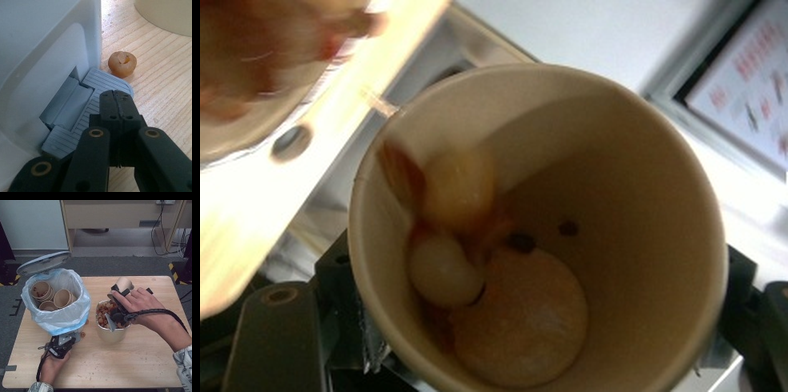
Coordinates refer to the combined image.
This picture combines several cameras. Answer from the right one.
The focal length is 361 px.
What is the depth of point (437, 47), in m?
1.725
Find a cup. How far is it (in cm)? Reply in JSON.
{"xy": [633, 191], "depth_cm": 9.3}
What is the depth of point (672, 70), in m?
1.329
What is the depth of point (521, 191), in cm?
13.0
